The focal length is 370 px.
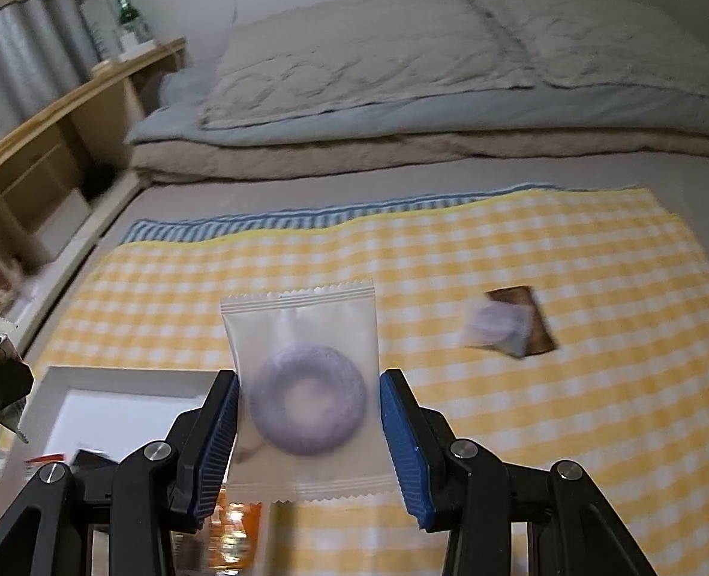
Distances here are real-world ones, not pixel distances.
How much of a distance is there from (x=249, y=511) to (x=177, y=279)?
362 mm

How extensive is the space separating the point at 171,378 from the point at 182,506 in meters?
0.329

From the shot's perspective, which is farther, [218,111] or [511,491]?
[218,111]

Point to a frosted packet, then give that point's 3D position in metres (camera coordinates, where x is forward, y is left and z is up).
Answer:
(303, 395), at (0.116, 0.016, -0.035)

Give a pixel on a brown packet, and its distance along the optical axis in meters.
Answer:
(539, 326), 0.353 meters

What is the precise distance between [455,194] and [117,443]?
1.847 ft

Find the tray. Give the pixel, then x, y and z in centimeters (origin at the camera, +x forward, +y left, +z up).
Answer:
(105, 380), at (35.3, 28.6, -11.0)

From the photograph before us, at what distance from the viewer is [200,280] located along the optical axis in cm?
49.7

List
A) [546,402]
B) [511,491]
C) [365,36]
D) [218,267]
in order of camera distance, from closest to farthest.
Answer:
[511,491]
[546,402]
[218,267]
[365,36]

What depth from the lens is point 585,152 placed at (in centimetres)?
59.4

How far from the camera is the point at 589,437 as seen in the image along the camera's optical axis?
0.266 metres

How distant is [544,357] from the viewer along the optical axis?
33.4 cm

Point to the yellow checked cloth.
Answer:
(555, 431)

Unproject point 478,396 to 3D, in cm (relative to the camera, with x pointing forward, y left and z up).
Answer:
(32.4, -11.8, -10.0)

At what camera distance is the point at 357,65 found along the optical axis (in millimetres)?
660

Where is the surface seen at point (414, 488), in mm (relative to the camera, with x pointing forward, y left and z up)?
(75, -15, -45)

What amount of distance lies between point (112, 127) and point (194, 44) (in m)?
0.393

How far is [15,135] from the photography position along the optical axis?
394 mm

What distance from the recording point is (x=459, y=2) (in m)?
0.687

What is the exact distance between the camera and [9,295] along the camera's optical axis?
0.457 metres

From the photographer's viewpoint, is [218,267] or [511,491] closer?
[511,491]
